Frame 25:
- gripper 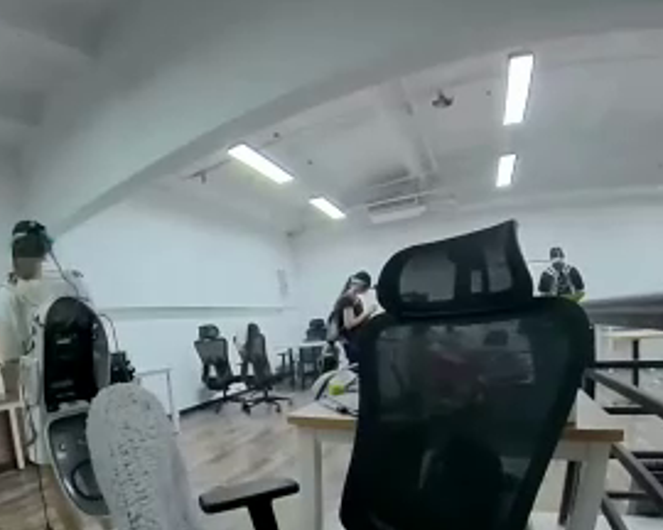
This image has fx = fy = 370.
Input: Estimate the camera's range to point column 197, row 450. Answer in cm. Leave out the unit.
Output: 282
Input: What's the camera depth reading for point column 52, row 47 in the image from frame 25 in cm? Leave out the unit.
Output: 218
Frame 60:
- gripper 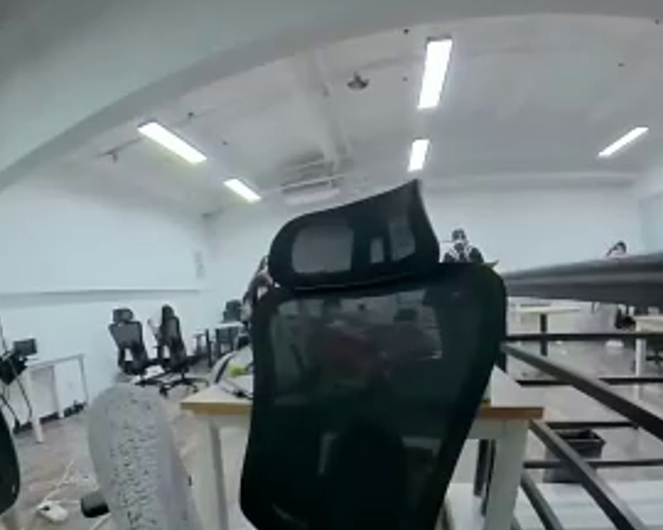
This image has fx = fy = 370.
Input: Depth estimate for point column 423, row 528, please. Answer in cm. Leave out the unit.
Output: 48
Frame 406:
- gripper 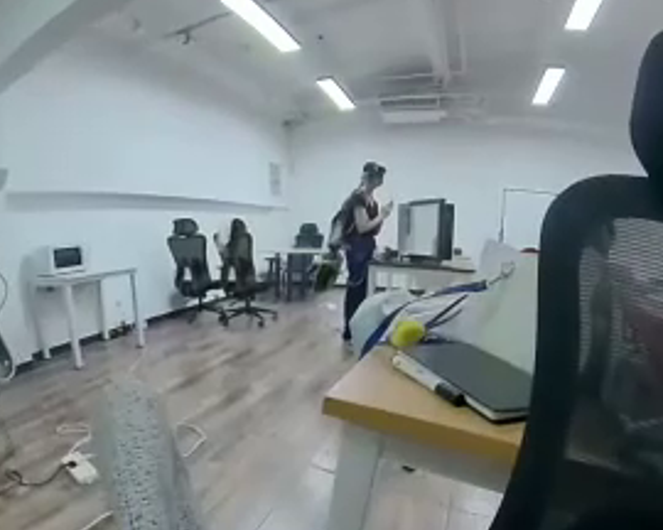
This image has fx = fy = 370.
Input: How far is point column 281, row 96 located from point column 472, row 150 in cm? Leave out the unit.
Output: 280
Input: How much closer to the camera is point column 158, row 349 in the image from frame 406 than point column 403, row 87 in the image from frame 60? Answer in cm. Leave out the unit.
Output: 157
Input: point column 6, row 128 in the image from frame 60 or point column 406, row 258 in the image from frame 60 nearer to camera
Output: point column 406, row 258 in the image from frame 60
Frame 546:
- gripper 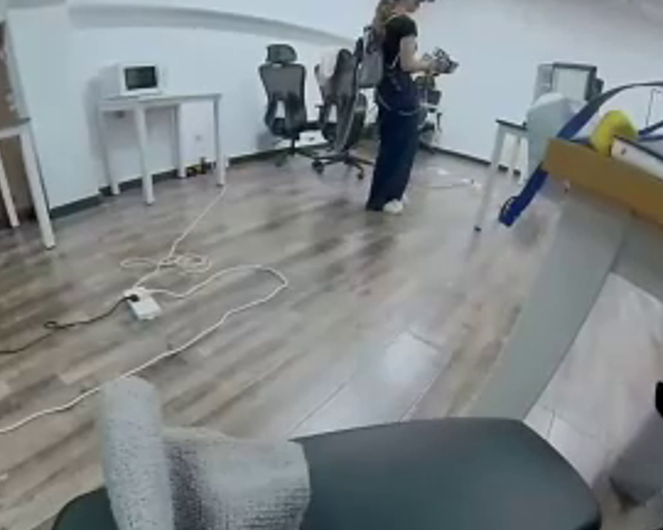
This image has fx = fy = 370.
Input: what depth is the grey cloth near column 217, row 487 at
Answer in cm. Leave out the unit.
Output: 10
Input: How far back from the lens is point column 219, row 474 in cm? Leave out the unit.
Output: 10
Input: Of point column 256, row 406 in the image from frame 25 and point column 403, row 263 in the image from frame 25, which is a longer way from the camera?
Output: point column 256, row 406 in the image from frame 25
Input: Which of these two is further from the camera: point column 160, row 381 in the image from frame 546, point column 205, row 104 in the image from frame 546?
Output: point column 205, row 104 in the image from frame 546
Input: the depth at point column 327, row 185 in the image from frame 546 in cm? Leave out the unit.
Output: 344
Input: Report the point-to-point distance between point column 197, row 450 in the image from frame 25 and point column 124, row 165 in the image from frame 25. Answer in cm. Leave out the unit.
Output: 240
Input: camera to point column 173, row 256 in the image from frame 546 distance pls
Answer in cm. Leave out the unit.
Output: 178
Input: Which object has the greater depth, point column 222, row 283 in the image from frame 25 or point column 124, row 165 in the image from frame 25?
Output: point column 222, row 283 in the image from frame 25
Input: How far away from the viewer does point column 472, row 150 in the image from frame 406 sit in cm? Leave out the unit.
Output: 575
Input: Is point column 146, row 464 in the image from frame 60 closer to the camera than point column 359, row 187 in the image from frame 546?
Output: yes
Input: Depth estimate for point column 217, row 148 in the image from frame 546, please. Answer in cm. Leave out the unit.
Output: 305
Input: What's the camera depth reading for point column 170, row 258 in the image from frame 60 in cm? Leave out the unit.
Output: 549
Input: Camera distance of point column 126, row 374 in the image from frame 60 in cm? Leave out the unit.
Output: 405
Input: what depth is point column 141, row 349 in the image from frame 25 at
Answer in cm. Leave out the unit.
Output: 369
